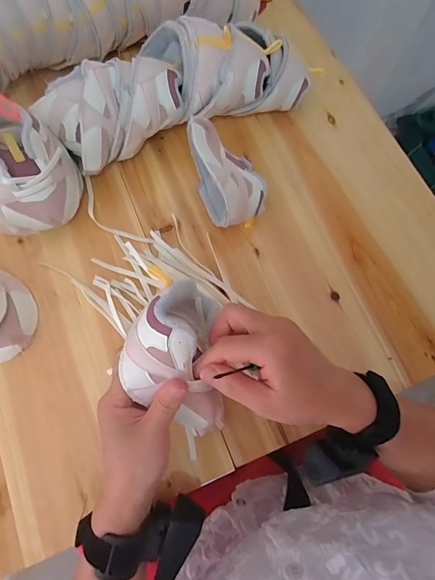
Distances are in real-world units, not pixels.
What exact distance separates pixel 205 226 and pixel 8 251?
9.70 inches

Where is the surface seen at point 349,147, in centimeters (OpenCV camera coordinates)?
(18.9, -20.4, 49.5)

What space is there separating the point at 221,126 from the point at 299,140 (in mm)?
115

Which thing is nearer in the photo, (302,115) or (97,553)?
(97,553)

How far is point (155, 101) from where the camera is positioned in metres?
0.410

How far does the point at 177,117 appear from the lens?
0.439 meters

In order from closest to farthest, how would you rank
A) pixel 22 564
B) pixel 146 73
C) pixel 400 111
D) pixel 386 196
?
pixel 22 564, pixel 146 73, pixel 386 196, pixel 400 111

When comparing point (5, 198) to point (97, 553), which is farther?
point (5, 198)

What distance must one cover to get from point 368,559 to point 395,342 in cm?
23.0

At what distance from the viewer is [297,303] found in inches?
16.56

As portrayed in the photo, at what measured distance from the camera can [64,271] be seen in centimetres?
41.9

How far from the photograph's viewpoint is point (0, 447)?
1.187ft

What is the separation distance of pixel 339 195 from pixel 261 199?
0.129 m

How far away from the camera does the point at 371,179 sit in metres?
0.479

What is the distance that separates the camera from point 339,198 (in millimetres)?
468

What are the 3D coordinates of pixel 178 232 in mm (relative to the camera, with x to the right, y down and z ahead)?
(-51, -74, 446)

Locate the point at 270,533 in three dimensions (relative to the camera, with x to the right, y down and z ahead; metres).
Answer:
(0.048, 0.219, 0.312)

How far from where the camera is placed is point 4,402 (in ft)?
1.228

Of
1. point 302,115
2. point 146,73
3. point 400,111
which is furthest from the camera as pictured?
point 400,111

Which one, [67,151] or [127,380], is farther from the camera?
[67,151]

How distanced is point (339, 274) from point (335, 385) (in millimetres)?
191

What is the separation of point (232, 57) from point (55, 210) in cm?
27.5

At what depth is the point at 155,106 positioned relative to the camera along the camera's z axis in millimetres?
412
